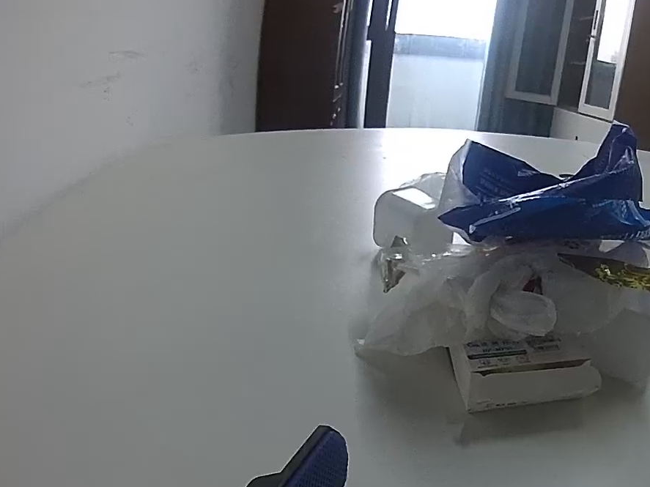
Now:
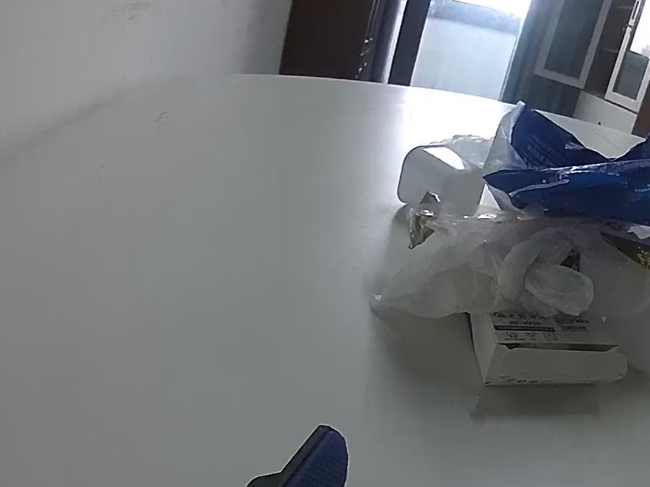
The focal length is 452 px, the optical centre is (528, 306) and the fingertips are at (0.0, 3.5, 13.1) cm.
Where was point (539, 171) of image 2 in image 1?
[491, 204]
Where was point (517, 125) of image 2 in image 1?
[467, 162]
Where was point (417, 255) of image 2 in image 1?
[392, 297]
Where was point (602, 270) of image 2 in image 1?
[564, 289]
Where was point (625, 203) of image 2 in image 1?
[583, 220]
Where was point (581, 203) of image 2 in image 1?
[537, 227]
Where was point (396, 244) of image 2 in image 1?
[375, 288]
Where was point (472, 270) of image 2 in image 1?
[442, 306]
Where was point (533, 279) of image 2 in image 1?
[497, 307]
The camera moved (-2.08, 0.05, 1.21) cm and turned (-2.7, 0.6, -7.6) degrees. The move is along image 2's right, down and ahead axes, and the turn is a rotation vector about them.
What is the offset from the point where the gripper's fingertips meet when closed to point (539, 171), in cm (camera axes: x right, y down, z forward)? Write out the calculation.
Same point in image 1: (491, 204)
Lens distortion: small
Without the rotation = (491, 204) rotated by (2.7, -0.6, 7.6) degrees = (501, 177)
Shift in x = 501 - 539 = -38 px
Pixels from centre = 501 - 528 = -27 px
Depth = (focal length * move right - pixels from centre * move ahead) / shift = (452 * (-2.08) - (-27) * 1.21) / (-38) = (-940.16 - (-32.67)) / (-38) = -907.49 / (-38) = 23.9 cm
Right of the camera ~ 0.6 cm
Down from the camera ~ -7.3 cm
From the fingertips = (right, down, depth) - fingertips = (0.6, -7.3, 23.9) - (0.0, 3.5, 13.1) = (0.6, -10.8, 10.8) cm
Between the fingers? no
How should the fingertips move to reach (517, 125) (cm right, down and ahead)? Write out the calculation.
Same point in image 1: (467, 162)
Lens distortion: small
Without the rotation = (467, 162) rotated by (2.7, -0.6, 7.6) degrees = (482, 131)
Shift in x = 482 - 517 = -35 px
Pixels from centre = 482 - 528 = -46 px
Depth = (focal length * move right - pixels from centre * move ahead) / shift = (452 * (-2.08) - (-46) * 1.21) / (-35) = (-940.16 - (-55.66)) / (-35) = -884.5 / (-35) = 25.3 cm
Right of the camera ~ -0.6 cm
Down from the camera ~ -10.7 cm
From the fingertips = (right, down, depth) - fingertips = (-0.6, -10.7, 25.3) - (0.0, 3.5, 13.1) = (-0.6, -14.2, 12.2) cm
Between the fingers? no
